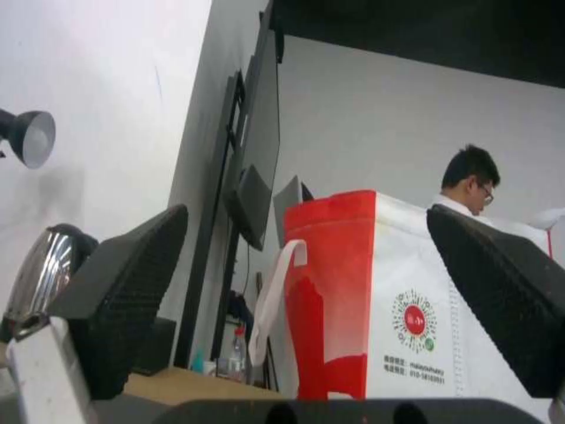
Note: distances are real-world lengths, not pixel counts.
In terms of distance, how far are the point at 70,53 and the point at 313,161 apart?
2.29m

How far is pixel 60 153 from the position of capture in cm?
99.3

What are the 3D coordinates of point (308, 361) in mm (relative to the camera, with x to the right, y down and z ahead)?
(27, 120, 314)

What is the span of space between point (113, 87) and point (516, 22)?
387.5 cm

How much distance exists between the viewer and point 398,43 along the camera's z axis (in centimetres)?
318.7

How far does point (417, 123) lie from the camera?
3061 millimetres

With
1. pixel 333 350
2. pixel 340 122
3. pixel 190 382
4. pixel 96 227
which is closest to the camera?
pixel 333 350

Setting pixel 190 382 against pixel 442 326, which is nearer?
pixel 442 326

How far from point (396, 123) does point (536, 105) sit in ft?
4.83

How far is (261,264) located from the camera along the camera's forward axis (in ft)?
9.20

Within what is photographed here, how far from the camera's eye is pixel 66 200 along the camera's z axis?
0.97 m

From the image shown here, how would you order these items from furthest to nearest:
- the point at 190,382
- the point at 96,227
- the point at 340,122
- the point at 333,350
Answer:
the point at 340,122, the point at 96,227, the point at 190,382, the point at 333,350

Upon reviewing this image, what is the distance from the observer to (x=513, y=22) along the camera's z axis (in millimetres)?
3038

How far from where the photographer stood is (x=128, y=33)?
104.5 cm

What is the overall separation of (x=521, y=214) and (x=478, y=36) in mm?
1488

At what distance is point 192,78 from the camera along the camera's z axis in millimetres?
1015

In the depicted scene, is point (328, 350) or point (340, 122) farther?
point (340, 122)

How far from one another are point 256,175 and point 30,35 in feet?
3.01

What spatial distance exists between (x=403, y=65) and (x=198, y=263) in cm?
305.3

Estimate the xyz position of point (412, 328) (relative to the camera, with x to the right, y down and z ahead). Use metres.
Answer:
(0.134, 0.089, 0.299)

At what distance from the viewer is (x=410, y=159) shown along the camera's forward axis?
299.0 centimetres

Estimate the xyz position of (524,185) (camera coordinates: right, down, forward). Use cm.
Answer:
(242.0, -22.5, 286.5)

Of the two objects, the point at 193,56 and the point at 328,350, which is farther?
the point at 193,56
